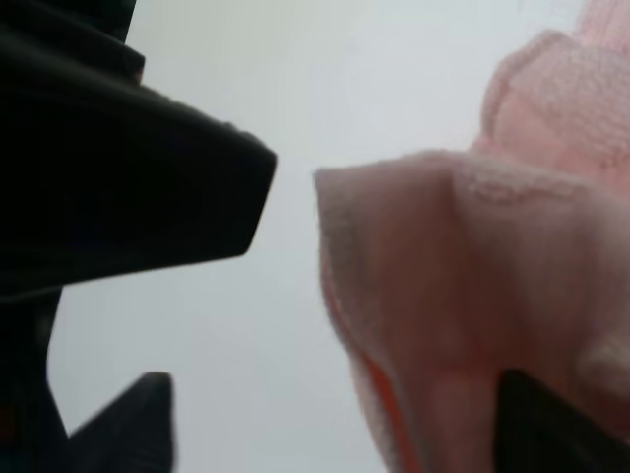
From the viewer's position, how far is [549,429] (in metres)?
0.105

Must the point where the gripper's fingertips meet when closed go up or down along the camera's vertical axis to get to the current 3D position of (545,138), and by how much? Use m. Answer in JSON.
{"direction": "up", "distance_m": 0.052}

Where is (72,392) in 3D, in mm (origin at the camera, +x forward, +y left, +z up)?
(443, 179, -113)

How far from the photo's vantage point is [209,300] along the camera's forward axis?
0.289 meters

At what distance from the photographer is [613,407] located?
0.371 feet

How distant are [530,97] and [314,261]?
4.22 inches

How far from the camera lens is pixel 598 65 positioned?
0.430 ft

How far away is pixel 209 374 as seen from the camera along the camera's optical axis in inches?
11.12

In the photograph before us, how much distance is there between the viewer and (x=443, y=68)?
7.15 inches

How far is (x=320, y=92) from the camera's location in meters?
0.231

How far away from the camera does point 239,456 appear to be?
254 mm

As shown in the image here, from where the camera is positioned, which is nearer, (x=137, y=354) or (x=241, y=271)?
(x=241, y=271)

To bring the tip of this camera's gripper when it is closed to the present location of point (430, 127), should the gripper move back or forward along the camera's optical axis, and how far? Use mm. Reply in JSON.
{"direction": "forward", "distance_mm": 63}

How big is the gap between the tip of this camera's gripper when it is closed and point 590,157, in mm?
73

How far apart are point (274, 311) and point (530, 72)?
141 millimetres

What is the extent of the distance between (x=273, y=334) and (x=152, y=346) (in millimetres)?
122

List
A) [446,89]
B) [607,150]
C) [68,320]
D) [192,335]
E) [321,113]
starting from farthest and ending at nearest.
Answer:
[68,320], [192,335], [321,113], [446,89], [607,150]

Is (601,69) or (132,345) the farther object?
(132,345)

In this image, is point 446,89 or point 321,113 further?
point 321,113

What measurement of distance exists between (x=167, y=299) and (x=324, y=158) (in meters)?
0.146

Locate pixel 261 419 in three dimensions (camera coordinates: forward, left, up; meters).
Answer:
(0.244, 0.023, -0.073)

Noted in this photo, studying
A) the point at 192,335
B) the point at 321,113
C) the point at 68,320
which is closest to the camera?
the point at 321,113

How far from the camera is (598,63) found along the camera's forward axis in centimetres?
13.1

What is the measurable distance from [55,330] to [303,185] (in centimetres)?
34.6

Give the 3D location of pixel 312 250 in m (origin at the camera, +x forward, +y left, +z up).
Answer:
(0.227, 0.002, -0.005)

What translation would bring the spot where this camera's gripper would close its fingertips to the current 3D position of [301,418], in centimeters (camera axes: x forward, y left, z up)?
(10.2, 0.8, -3.6)

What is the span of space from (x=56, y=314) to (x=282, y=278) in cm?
32.7
